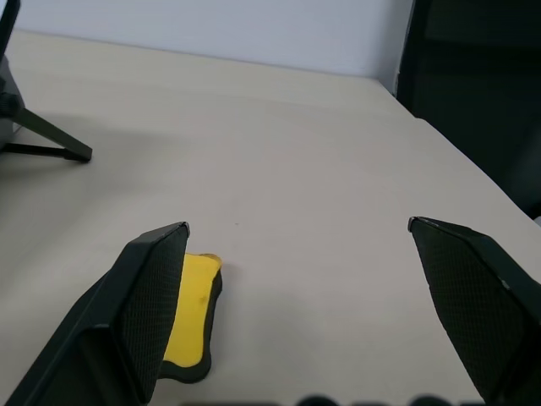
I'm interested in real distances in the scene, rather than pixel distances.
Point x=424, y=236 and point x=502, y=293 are 32 mm apart.
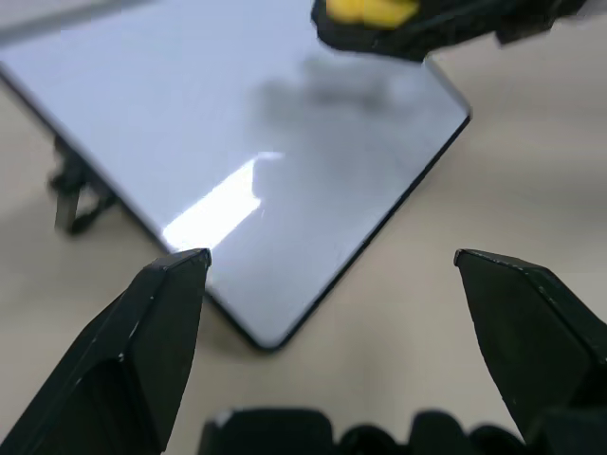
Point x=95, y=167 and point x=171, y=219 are 38 mm apart.
